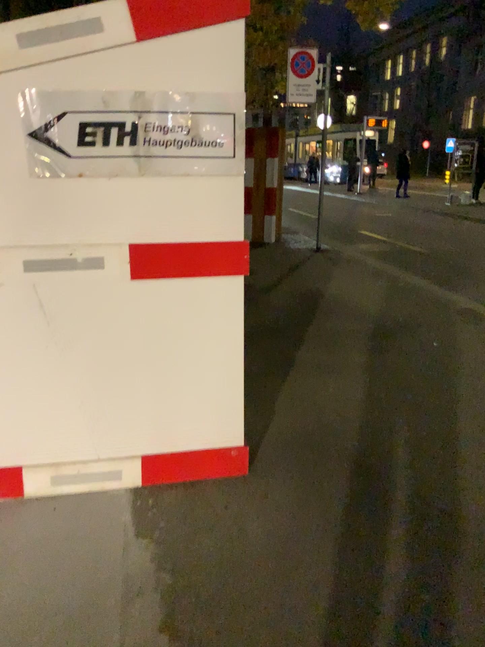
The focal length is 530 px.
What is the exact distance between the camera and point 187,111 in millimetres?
2033

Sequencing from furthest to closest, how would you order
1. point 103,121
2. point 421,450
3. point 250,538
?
point 421,450 > point 250,538 > point 103,121

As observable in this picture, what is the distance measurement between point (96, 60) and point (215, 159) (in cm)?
55

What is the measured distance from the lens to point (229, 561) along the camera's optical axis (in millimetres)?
1963

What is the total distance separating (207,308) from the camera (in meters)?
2.28

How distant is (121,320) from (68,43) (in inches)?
41.1

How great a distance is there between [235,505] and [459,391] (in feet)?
6.33

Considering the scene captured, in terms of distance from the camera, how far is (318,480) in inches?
98.0

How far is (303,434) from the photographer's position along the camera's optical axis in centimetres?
291

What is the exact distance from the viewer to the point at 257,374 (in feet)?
12.1

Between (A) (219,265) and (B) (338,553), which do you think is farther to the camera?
(A) (219,265)

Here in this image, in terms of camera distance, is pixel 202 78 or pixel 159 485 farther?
pixel 159 485

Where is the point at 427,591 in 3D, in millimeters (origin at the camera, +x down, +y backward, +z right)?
(954, -1854, 643)

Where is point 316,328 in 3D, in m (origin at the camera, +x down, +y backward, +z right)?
(0.11, -4.63, 0.64)

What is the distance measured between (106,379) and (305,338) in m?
2.39

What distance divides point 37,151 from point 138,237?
18.8 inches

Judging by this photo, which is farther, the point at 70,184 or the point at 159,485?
the point at 159,485

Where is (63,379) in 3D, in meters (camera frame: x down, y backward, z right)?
(0.26, -2.23, -0.74)

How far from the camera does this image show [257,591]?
72.2 inches

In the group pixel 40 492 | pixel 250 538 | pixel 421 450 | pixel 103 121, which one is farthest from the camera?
pixel 421 450

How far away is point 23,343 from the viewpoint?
2143 millimetres

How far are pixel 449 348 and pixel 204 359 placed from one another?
105 inches

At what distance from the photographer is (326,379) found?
366 centimetres
